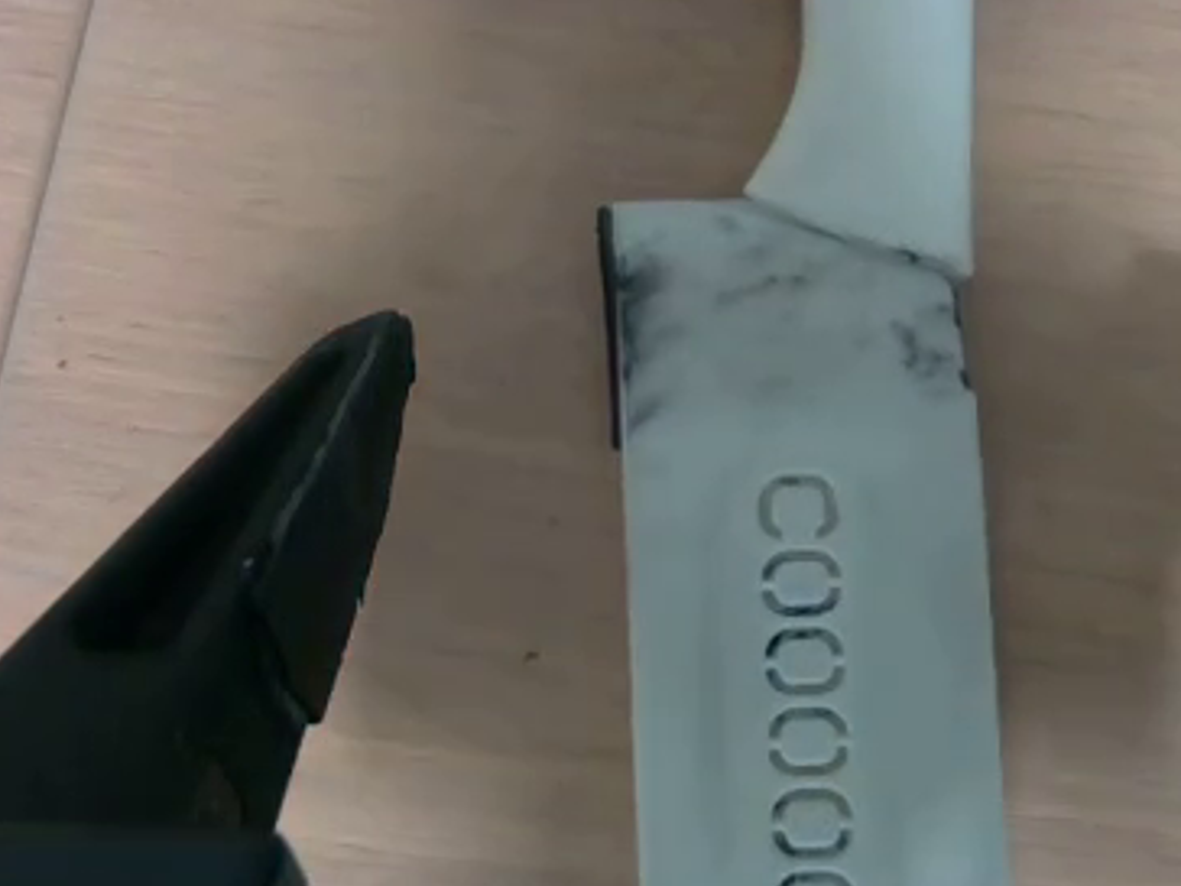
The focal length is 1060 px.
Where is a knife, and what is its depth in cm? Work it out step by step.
Position in the image: (812, 637)
Edges: (612, 357), (966, 354)
Apparent size = √((966 - 612)² + (357 - 354)²) = 354 px
Actual size ≈ 4.5 cm
Depth = focal length · actual size / apparent size = 1060 · 4.5 / 354 = 13.5 cm
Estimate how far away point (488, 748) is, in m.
0.137
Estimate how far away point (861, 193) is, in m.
0.137
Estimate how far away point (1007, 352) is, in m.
0.151
